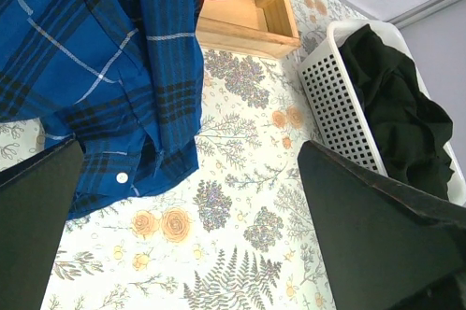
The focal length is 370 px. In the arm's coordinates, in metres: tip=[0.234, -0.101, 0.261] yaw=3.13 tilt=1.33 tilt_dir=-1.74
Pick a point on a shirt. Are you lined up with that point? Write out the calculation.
Shirt: at (40, 21)
Where the gripper would land if lowered vertically: (42, 210)
Offset right in the image ≈ -0.049 m
Offset up in the image ≈ 0.118 m
Image right, in the arm's axes = (cos(yaw), sin(yaw)) = (cos(3.13), sin(3.13)) = (-1.000, 0.012)
Image up, in the arm's axes = (-sin(yaw), cos(yaw)) = (-0.012, -1.000)
Move = offset right × image right + offset up × image up = -0.049 × (-1.000, 0.012) + 0.118 × (-0.012, -1.000) = (0.048, -0.119) m
New position = tip + move = (0.234, -0.101) + (0.048, -0.119) = (0.282, -0.220) m
Length of the move = √(0.048² + (-0.119)²) = 0.128 m
Lined up (within 0.02 m)? 0.128 ≥ 0.02, so no
